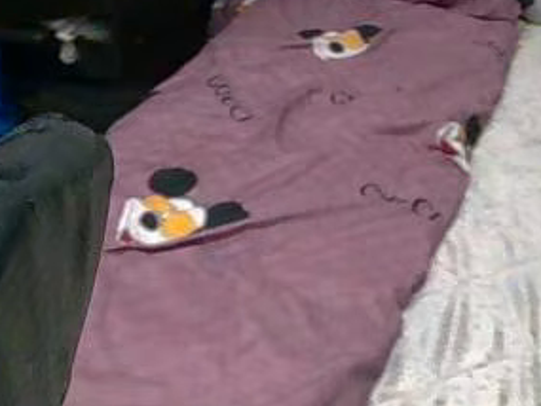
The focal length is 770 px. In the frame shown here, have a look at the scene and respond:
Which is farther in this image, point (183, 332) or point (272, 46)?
point (272, 46)

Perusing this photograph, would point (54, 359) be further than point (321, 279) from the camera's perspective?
No

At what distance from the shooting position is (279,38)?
3.796 feet

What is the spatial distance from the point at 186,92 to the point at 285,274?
0.39 meters

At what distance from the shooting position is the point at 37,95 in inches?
49.72

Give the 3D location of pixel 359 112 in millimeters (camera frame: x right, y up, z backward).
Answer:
(114, 115, -969)

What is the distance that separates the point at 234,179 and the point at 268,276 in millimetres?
171

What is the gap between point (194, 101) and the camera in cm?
100.0

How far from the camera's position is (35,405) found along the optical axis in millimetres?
81

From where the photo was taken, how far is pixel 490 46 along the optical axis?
113.2 centimetres

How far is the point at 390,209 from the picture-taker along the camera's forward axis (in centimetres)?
80.6

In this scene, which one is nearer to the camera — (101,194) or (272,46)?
(101,194)

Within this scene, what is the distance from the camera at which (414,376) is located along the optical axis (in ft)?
2.11

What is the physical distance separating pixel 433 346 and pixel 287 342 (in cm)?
12.9

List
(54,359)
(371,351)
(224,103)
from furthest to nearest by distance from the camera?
(224,103) → (371,351) → (54,359)

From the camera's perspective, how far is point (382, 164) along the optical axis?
2.867ft

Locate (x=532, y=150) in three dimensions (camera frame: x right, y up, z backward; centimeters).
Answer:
(32.5, 6.5, -93.8)

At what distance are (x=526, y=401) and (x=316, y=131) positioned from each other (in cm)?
42.5

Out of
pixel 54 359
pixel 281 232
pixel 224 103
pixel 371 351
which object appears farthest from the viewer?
pixel 224 103

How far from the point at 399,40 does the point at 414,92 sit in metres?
0.17

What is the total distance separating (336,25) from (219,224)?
0.53 metres

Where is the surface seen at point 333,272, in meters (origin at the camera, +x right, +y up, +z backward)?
(0.059, -0.063, -0.723)

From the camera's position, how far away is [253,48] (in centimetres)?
112.4
